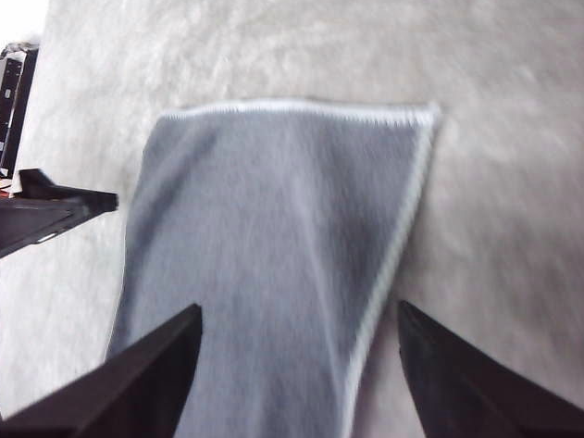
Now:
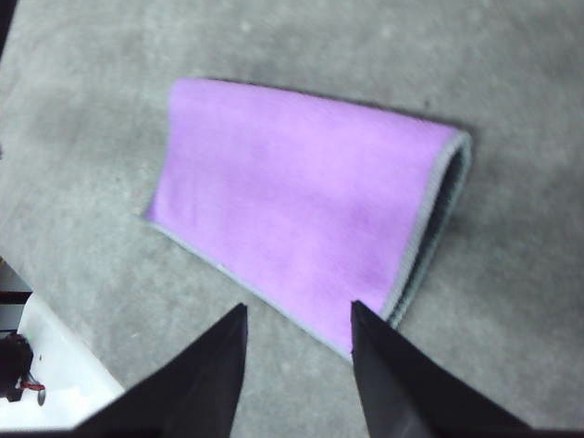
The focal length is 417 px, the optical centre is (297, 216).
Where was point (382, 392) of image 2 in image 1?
on the gripper
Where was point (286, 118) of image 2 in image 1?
hidden
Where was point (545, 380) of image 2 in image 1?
out of view
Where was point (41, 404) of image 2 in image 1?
out of view
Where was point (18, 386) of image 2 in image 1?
out of view
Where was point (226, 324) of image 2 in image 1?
on the gripper
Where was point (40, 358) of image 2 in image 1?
out of view
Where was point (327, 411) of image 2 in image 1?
out of view
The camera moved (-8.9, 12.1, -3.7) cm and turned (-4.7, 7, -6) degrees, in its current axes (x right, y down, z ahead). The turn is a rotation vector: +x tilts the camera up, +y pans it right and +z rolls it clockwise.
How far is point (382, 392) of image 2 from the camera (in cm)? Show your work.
In image 1: it moves with the camera, so can't triangulate
Depth by eye ≈ 9.0 cm
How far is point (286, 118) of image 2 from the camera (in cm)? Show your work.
In image 1: hidden, so can't triangulate
Depth by eye ≈ 25.9 cm
